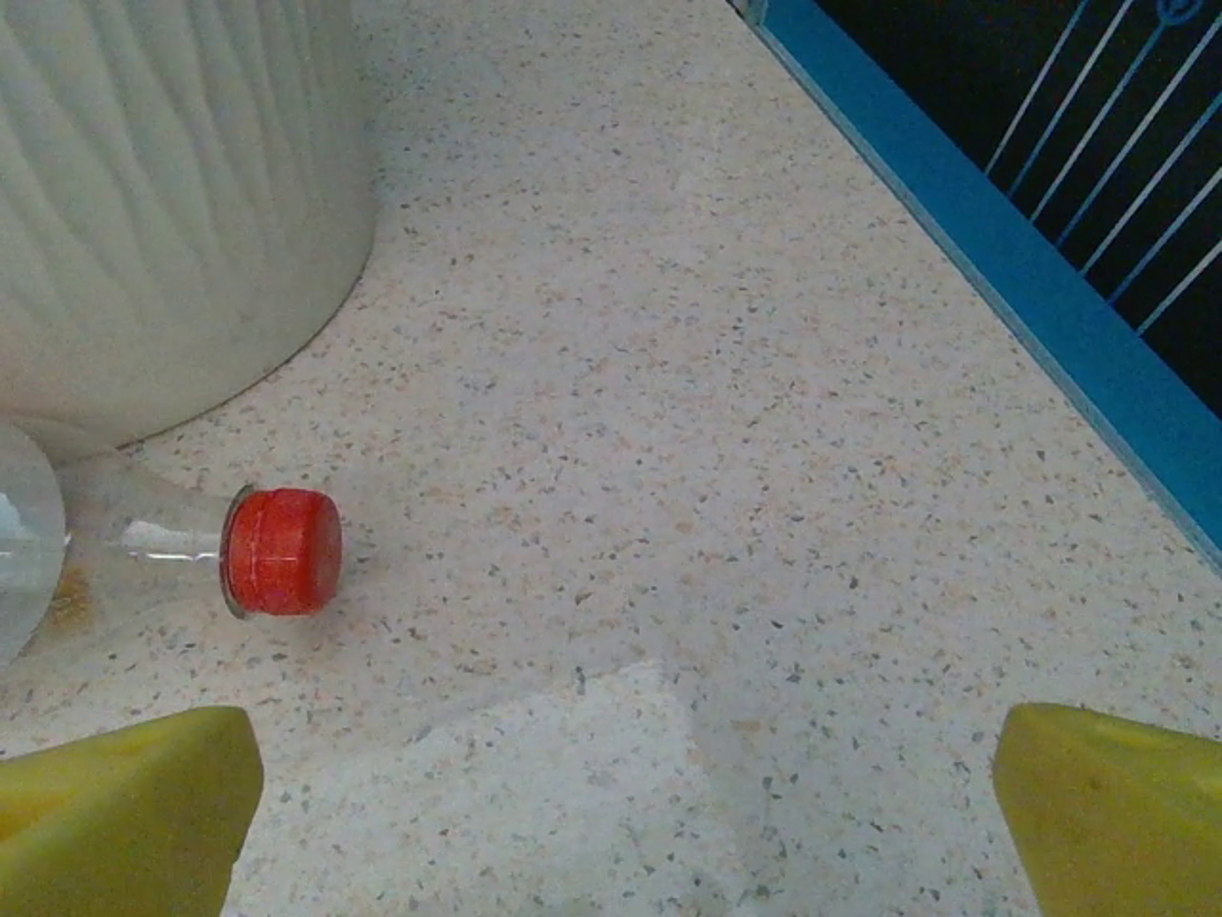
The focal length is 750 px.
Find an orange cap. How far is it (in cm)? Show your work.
Location: (281, 558)
Endpoints: (281, 490), (281, 614)
Size in pixels = 614 - 490 = 124 px
Actual size: about 2.9 cm
Depth = focal length * actual size / size in pixels = 750 * 2.9 / 124 = 17.5 cm
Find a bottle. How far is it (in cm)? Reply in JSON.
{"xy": [104, 543], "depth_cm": 18.2}
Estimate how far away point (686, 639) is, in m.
0.209
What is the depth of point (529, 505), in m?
0.229
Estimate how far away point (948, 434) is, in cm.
25.8
